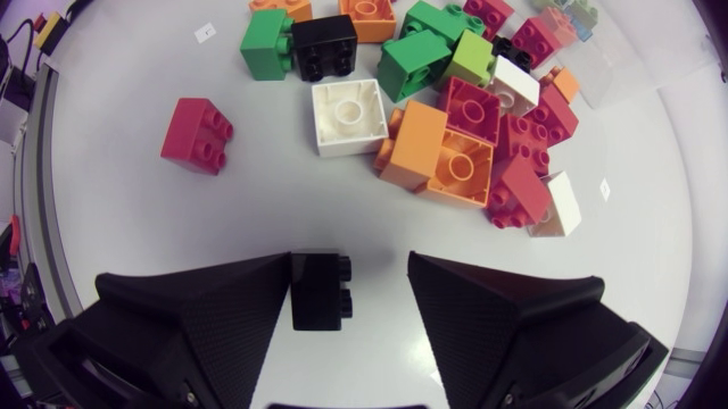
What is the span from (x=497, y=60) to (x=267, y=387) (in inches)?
8.89

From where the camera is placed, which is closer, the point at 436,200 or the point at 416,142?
the point at 416,142

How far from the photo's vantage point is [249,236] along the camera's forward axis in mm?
124

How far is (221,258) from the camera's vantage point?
0.398 feet

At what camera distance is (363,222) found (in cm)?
12.8

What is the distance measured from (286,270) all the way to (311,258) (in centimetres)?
2.0

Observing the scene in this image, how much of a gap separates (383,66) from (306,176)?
7.0cm

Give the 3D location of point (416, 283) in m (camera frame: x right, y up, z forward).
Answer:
(0.026, -0.039, 0.101)

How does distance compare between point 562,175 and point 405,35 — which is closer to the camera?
point 562,175

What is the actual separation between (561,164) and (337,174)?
0.16 meters

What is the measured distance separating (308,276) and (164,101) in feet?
0.50

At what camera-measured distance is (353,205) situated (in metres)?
0.13

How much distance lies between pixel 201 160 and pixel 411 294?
123 mm

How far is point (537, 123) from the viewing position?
0.12 meters

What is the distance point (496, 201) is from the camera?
0.364ft

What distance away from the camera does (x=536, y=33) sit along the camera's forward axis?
0.421ft

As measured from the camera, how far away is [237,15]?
0.485 ft

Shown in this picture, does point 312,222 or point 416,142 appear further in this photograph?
point 312,222

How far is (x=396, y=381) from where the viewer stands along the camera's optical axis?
0.12 meters

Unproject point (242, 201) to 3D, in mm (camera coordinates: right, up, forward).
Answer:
(-58, -5, 127)

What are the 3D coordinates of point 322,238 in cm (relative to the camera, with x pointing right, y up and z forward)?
(-1.5, -2.3, 12.6)
